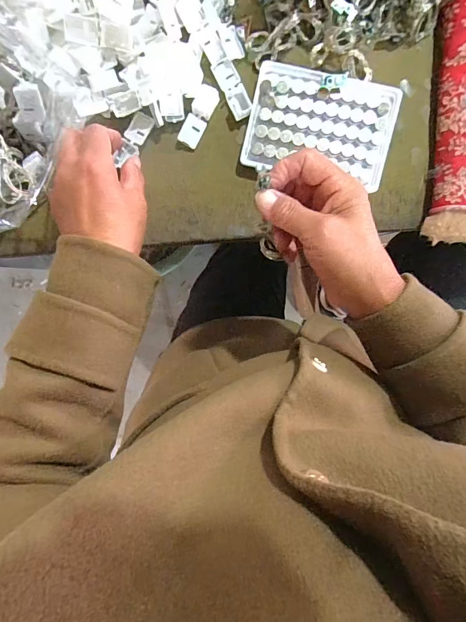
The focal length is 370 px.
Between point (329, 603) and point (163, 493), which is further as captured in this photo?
point (163, 493)

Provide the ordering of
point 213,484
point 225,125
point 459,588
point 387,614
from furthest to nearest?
point 225,125 → point 213,484 → point 387,614 → point 459,588

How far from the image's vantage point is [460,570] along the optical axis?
0.373 ft

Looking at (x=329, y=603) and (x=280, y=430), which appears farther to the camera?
(x=280, y=430)

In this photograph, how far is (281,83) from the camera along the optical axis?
333 mm

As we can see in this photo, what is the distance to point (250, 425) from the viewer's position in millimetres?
231

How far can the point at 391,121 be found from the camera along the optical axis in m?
0.330

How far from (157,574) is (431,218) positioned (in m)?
0.336

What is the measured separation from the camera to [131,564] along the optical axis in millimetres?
156

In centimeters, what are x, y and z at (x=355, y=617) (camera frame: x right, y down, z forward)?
(4.3, 10.7, 12.8)

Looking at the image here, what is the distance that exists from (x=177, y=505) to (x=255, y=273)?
0.440 m

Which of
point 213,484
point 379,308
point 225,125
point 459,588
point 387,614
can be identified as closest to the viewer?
point 459,588

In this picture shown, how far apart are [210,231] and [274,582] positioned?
0.287 m

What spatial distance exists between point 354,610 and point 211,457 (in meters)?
0.098

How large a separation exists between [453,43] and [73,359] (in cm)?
40.9

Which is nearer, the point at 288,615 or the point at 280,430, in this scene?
the point at 288,615

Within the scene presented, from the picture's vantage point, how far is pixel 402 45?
0.336 m

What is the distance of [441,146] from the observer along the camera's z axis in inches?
13.02

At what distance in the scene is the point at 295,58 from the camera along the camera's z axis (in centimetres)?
34.5

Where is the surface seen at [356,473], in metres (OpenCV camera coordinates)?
(0.064, 0.085, 0.192)

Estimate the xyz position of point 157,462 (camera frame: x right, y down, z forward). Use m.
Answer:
(-0.038, 0.077, 0.188)

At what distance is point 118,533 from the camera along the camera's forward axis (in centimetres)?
16.1

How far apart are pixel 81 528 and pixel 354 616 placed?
0.366ft
